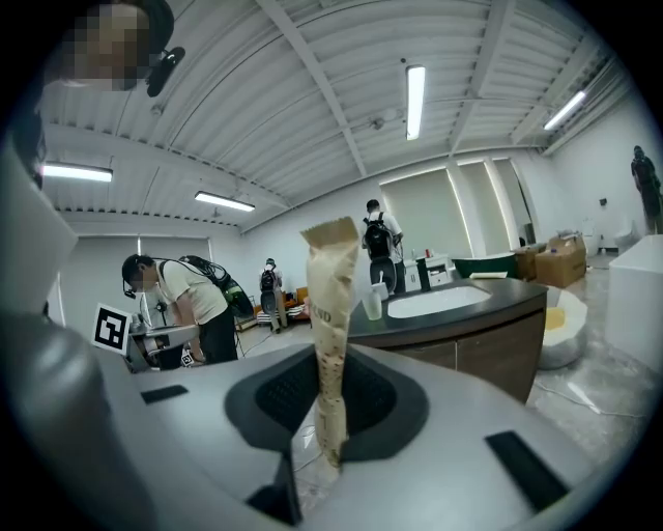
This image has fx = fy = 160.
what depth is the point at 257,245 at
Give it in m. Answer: 4.23 m
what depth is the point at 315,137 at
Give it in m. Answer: 1.90 m
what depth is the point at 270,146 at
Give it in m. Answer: 1.85 m
